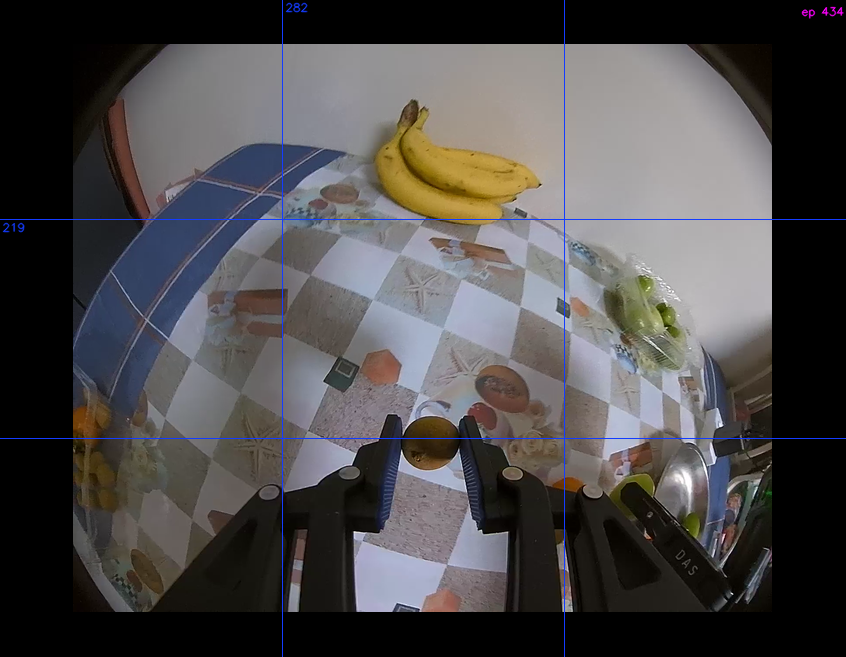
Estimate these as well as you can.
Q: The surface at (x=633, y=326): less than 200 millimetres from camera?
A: Nope
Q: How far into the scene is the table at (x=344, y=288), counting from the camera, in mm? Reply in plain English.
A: The table at (x=344, y=288) sits about 232 millimetres away.
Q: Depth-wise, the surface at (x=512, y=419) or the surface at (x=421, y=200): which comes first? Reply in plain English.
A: The surface at (x=512, y=419) sits closer.
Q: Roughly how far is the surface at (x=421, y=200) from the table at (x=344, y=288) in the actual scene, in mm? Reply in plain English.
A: roughly 144 millimetres
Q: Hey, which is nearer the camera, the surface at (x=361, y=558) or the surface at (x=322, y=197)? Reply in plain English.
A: Going with the surface at (x=361, y=558).
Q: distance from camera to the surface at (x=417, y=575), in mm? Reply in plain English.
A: The depth is 150 millimetres.
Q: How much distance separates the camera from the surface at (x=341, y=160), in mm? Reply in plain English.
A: 326 millimetres from the camera.
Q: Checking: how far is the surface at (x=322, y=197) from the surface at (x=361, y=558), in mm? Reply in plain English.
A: Just about 380 millimetres.
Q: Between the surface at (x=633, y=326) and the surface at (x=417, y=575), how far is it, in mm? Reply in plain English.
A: roughly 366 millimetres
